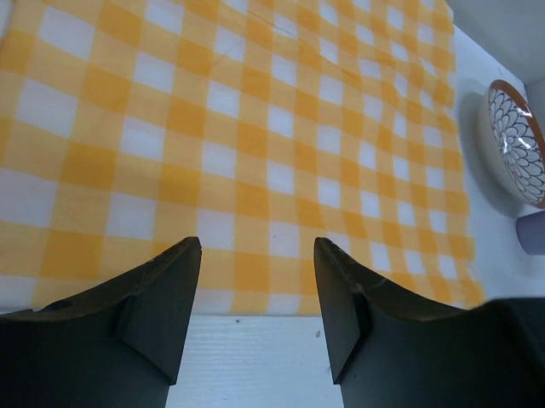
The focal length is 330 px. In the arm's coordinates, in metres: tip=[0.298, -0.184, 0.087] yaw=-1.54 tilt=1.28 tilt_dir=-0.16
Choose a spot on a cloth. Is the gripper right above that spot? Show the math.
Cloth: at (252, 127)
Going straight down, the gripper lands at: (204, 266)
Gap right in the image ≈ 0.031 m
Gap up in the image ≈ 0.109 m
Image right, in the arm's axes = (cos(yaw), sin(yaw)) = (cos(-1.54), sin(-1.54)) = (0.031, -1.000)
Image up, in the arm's axes = (-sin(yaw), cos(yaw)) = (1.000, 0.031)
Move = gap right * image right + gap up * image up = 0.031 * (0.031, -1.000) + 0.109 * (1.000, 0.031) = (0.110, -0.028) m
Goal = tip + move = (0.298, -0.184) + (0.110, -0.028) = (0.408, -0.212) m
Distance to move = sqrt(0.110^2 + (-0.028)^2) = 0.114 m
Lined up (within 0.02 m)? 0.114 >= 0.02, so no
